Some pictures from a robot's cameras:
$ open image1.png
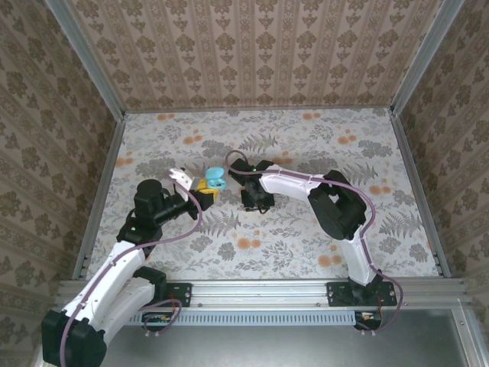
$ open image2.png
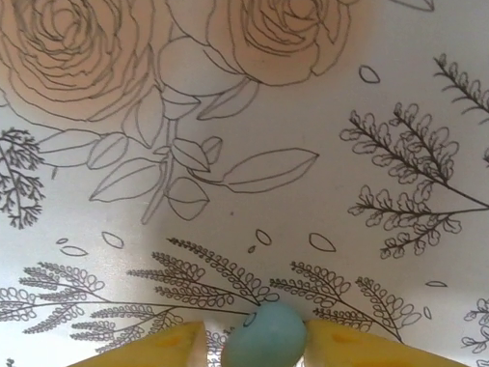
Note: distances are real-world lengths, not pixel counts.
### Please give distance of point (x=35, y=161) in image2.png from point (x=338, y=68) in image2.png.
6.7 cm.

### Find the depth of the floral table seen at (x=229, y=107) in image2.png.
7.7 cm.

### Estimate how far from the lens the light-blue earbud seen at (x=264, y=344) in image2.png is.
8.3 cm.

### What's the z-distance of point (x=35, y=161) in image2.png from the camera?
8.2 cm.

